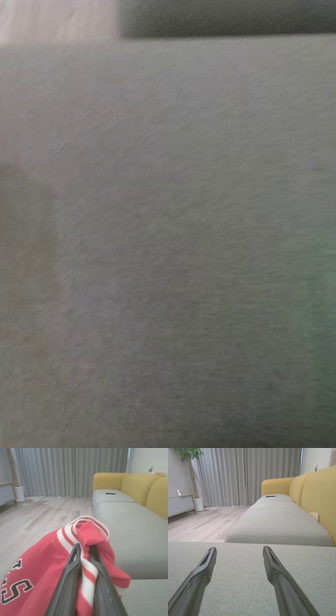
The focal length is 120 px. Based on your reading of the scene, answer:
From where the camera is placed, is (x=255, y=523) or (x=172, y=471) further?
(x=172, y=471)

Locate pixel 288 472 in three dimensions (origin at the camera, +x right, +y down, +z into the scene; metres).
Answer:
(1.021, -1.663, 3.468)

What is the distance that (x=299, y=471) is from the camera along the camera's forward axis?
342.8 cm

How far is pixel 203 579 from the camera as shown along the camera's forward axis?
72 mm

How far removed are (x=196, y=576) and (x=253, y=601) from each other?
0.542ft

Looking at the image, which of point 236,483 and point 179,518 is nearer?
point 179,518

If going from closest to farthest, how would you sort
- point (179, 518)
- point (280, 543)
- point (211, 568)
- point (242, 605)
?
point (211, 568), point (242, 605), point (280, 543), point (179, 518)

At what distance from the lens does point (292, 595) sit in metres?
0.063

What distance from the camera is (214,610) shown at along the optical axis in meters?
0.180

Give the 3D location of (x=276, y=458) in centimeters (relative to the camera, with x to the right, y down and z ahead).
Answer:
(67.1, -202.6, 338.4)

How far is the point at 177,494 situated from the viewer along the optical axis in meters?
2.892

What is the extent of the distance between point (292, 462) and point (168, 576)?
3917 millimetres

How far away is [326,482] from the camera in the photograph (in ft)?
2.708

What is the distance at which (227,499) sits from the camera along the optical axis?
398.2cm

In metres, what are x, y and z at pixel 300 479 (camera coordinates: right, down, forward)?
(0.639, -0.689, 1.655)

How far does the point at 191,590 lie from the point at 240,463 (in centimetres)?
407.6

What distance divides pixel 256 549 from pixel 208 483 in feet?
13.723

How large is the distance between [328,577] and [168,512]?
9.011 ft

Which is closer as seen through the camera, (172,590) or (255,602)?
(255,602)

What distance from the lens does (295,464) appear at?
3.377m

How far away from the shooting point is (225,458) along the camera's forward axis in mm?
3558

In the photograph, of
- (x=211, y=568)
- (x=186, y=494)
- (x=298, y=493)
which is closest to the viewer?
(x=211, y=568)

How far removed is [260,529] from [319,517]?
478mm
